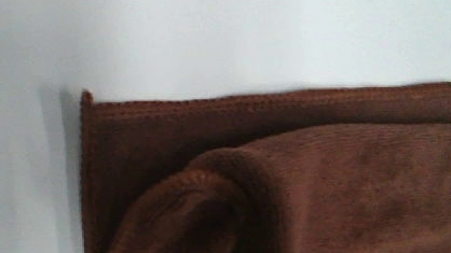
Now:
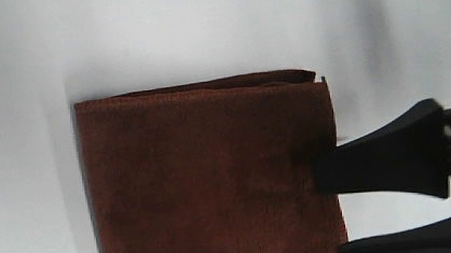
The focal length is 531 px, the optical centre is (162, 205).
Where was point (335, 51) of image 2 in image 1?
out of view
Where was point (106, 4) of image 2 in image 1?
out of view
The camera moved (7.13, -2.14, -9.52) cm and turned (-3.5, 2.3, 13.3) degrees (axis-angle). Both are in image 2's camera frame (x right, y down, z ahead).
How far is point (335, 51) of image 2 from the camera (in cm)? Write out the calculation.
Same point in image 1: out of view, so can't triangulate
Depth ≈ 34.9 cm
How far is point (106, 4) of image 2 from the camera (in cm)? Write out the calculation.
Same point in image 1: out of view, so can't triangulate
Depth ≈ 28.1 cm
